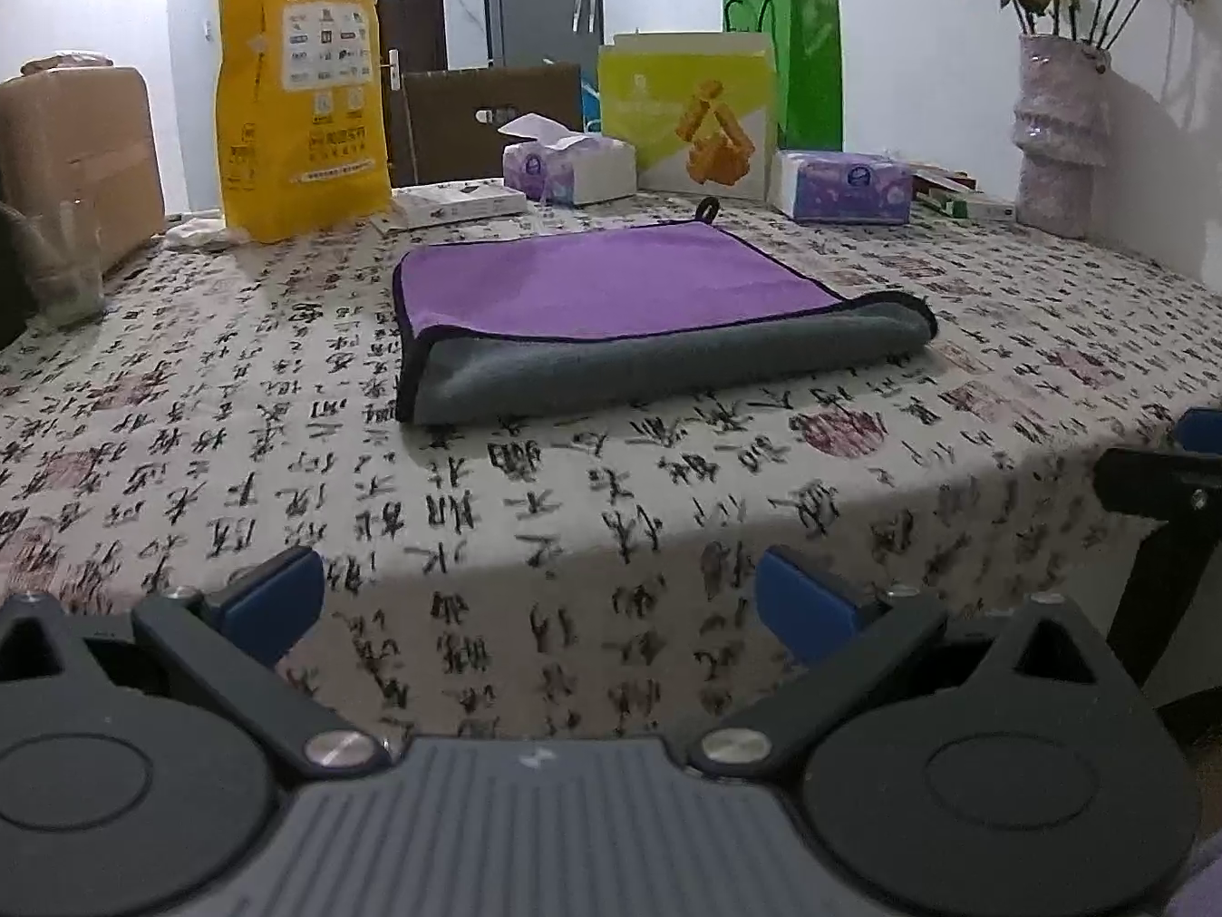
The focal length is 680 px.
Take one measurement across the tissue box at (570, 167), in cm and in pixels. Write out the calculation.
Real size ≈ 16.3 cm
Edge pixels: (506, 148), (636, 188)
Size in the image = √((636 − 506)² + (188 − 148)²) = 136 px
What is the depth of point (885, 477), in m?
0.254
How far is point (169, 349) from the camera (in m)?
0.424
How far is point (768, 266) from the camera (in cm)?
49.5
